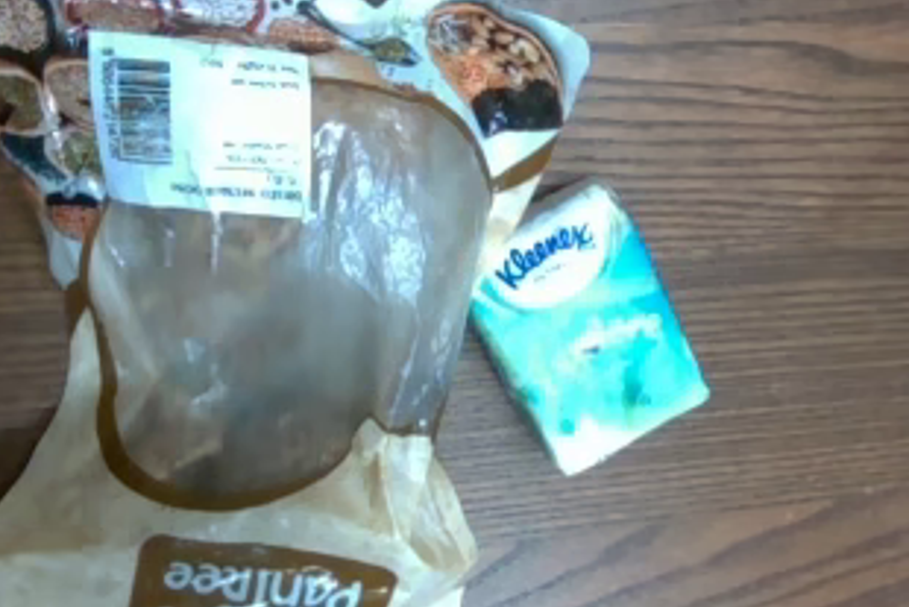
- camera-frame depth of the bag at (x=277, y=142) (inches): 8.8
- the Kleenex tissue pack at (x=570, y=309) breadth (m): 0.052
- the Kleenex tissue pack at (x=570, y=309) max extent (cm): 7.4
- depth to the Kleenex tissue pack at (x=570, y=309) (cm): 27.3
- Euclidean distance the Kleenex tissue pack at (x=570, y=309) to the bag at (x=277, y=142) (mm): 97
